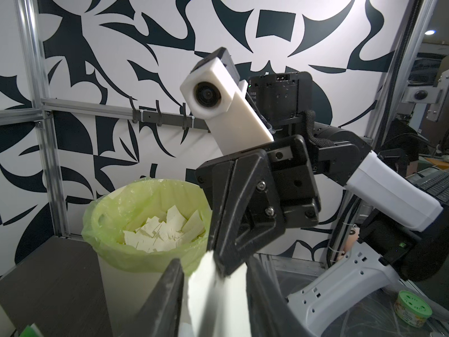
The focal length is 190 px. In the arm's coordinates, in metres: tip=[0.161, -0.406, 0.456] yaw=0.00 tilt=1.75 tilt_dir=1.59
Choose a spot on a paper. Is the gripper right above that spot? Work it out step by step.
Paper: at (207, 297)
Spot straight below the gripper: (210, 281)
Offset right in the picture ~ -0.001 m
Offset up in the picture ~ -0.005 m
Picture right, in the arm's axes = (cos(yaw), sin(yaw)) = (cos(0.00), sin(0.00)) = (1.000, 0.000)
Picture up, in the arm's axes = (-sin(yaw), cos(yaw)) = (0.000, 1.000)
Move = offset right * picture right + offset up * picture up = -0.001 * (1.000, 0.000) + (-0.005) * (0.000, 1.000) = (-0.001, -0.005) m
Target = tip + move = (0.161, -0.406) + (-0.001, -0.005) = (0.160, -0.411) m
Distance to move = sqrt((-0.001)**2 + (-0.005)**2) = 0.005 m
Lined up (within 0.02 m)? 0.005 < 0.02, so yes
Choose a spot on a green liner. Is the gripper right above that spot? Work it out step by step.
Green liner: at (140, 204)
Spot straight below the gripper: (210, 281)
Offset right in the picture ~ -0.169 m
Offset up in the picture ~ 0.361 m
Picture right, in the arm's axes = (cos(yaw), sin(yaw)) = (cos(0.00), sin(0.00)) = (1.000, 0.000)
Picture up, in the arm's axes = (-sin(yaw), cos(yaw)) = (0.000, 1.000)
Move = offset right * picture right + offset up * picture up = -0.169 * (1.000, 0.000) + 0.361 * (0.000, 1.000) = (-0.169, 0.361) m
Target = tip + move = (0.161, -0.406) + (-0.169, 0.361) = (-0.008, -0.045) m
Distance to move = sqrt((-0.169)**2 + 0.361**2) = 0.399 m
Lined up (within 0.02 m)? 0.399 >= 0.02, so no
